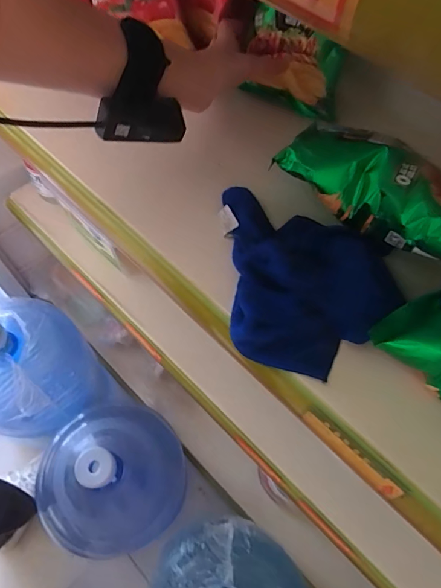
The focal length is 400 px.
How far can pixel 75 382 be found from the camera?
0.772m

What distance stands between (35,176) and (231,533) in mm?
675

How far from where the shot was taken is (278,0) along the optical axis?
0.124 metres

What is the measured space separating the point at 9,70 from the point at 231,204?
0.674 ft

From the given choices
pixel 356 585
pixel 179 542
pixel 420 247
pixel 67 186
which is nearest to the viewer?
pixel 420 247

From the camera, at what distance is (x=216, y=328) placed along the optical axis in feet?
1.190

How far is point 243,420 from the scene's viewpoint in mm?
604

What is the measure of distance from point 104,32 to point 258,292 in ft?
0.746

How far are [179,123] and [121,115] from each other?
0.051 metres

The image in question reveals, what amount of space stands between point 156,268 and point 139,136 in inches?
4.70

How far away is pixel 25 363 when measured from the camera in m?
0.737

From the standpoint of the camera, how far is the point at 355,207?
35.0 cm

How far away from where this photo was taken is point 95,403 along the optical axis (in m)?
0.754

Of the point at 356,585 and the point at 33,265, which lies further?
the point at 33,265

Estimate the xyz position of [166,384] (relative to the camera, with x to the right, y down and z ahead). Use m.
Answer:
(-0.123, 0.205, 0.918)

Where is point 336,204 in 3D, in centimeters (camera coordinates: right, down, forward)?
(10.1, -7.7, 35.1)

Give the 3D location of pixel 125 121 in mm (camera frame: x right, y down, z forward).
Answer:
(-76, -139, 324)

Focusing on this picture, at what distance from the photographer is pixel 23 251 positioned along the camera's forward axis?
36.07 inches

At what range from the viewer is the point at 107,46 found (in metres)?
0.298

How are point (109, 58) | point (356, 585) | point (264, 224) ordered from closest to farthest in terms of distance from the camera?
point (109, 58) → point (264, 224) → point (356, 585)

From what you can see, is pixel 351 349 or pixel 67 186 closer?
pixel 351 349

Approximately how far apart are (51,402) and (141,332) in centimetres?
24.3

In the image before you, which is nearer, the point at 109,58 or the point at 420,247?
the point at 109,58
